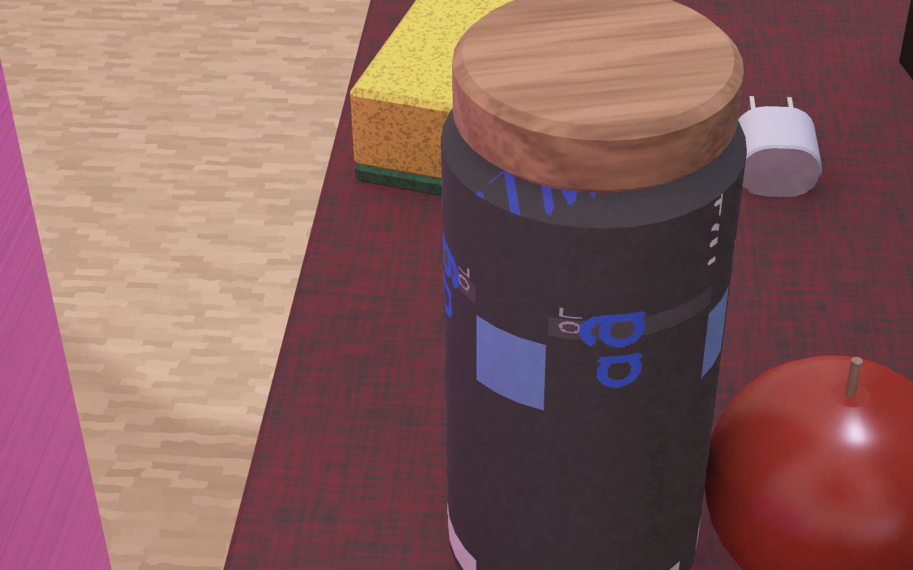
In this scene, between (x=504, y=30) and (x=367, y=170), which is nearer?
(x=504, y=30)

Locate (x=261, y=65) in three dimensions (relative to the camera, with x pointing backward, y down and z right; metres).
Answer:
(-2.269, -0.316, -0.280)

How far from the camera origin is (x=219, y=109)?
217.7cm

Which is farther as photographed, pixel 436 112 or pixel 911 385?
pixel 436 112

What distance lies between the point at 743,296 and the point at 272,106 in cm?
176.0

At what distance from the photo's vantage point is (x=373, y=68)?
20.05 inches

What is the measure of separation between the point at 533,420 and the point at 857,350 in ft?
0.519

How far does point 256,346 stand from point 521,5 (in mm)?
1487

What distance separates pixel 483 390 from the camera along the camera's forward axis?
0.334 metres

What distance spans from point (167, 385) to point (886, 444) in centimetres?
144.9

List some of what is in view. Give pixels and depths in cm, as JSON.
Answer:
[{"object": "plug", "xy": [779, 151], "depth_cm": 50.0}]

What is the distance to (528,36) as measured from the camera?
312 millimetres

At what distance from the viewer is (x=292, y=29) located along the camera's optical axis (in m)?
2.349

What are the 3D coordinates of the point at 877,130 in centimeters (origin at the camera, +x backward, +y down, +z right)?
(-54.3, -5.3, 14.5)

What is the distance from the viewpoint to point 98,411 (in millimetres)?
1703

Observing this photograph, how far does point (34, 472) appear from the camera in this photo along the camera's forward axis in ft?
2.775

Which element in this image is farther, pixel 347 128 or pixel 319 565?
pixel 347 128

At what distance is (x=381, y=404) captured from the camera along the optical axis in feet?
1.434
